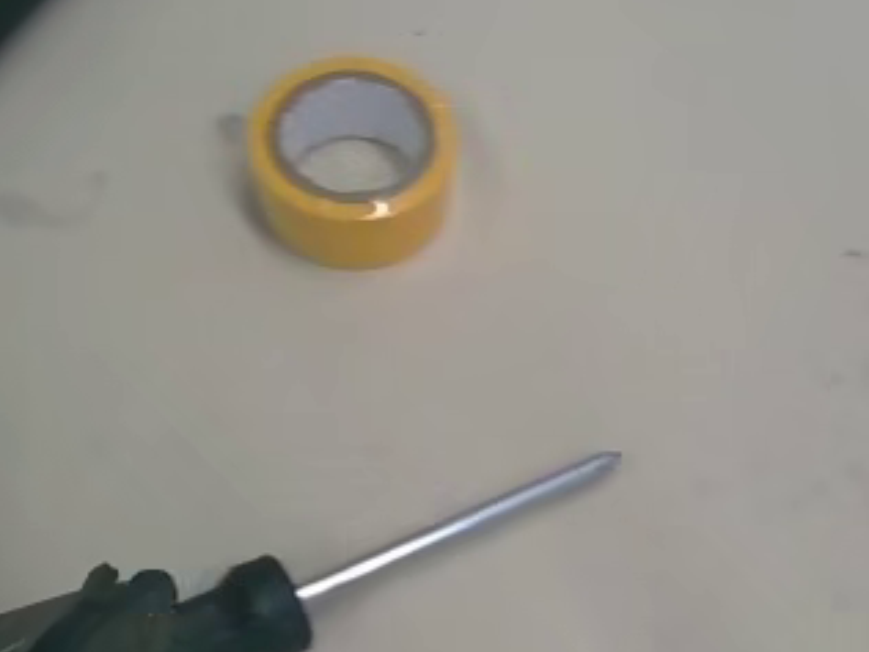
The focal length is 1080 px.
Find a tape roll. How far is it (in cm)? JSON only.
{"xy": [353, 149], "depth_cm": 25.7}
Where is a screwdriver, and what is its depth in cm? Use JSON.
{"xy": [248, 620], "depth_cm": 19.6}
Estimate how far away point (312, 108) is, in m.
0.25
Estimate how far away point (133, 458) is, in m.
0.22
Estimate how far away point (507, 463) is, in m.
0.23
